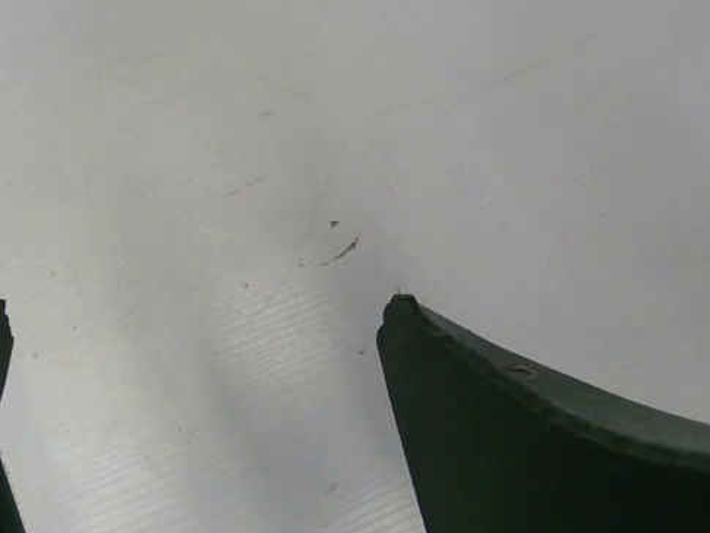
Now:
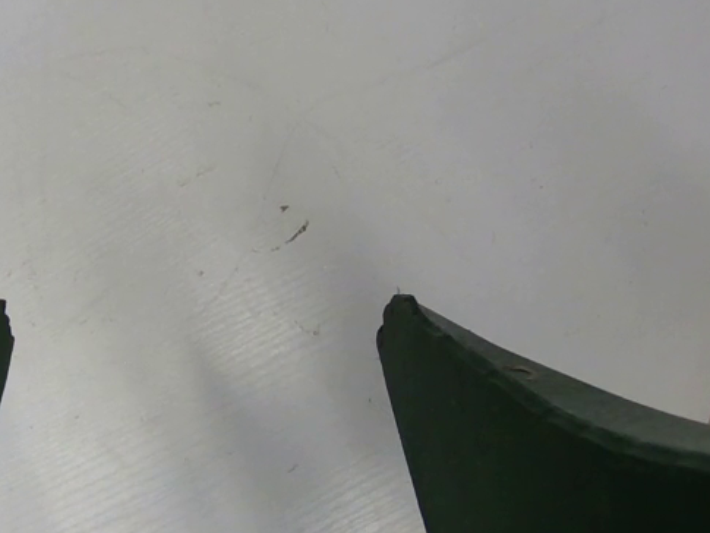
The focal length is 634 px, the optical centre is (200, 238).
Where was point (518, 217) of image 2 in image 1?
[577, 245]
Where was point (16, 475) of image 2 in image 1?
[51, 477]
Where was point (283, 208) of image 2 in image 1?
[333, 223]
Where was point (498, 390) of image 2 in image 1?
on the gripper
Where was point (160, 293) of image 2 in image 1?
[203, 303]
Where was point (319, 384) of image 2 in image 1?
[362, 404]
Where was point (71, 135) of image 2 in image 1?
[119, 139]
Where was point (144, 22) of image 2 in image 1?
[198, 28]
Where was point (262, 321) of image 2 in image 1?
[306, 337]
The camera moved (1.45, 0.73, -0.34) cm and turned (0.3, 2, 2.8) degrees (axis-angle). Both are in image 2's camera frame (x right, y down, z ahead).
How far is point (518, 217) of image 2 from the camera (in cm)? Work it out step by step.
Match in image 1: (577, 245)
Lens distortion: small
Without the rotation = (577, 245) rotated by (-0.3, -2, -2.8) degrees = (548, 231)
Parallax in x = 548 − 518 = 30 px
Pixels from centre = 548 − 200 = 348 px
Depth = (focal length × move right − pixels from centre × move ahead) ÷ parallax = (634 × 1.45 − 348 × (-0.34)) ÷ 30 = (919.3 − (-118.32)) ÷ 30 = 1037.62 ÷ 30 = 34.6 cm
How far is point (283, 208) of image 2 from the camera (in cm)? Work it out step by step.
Match in image 1: (333, 223)
Lens distortion: small
Without the rotation = (333, 223) rotated by (-0.3, -2, -2.8) degrees = (309, 221)
Parallax in x = 309 − 283 = 26 px
Pixels from centre = 309 − 200 = 109 px
Depth = (focal length × move right − pixels from centre × move ahead) ÷ parallax = (634 × 1.45 − 109 × (-0.34)) ÷ 26 = (919.3 − (-37.06)) ÷ 26 = 956.36 ÷ 26 = 36.8 cm
